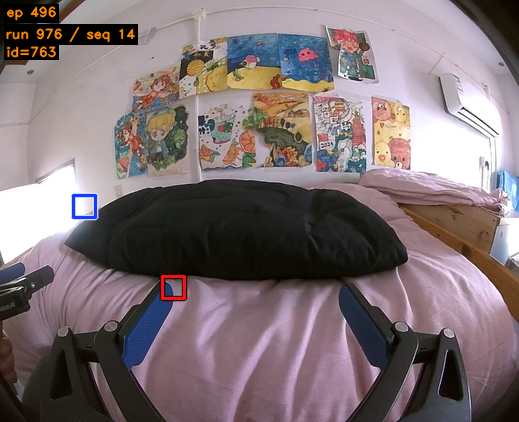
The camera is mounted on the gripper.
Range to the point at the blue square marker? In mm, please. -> 1016
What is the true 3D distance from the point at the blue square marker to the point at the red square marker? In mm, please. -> 1392
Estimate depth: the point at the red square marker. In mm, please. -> 205
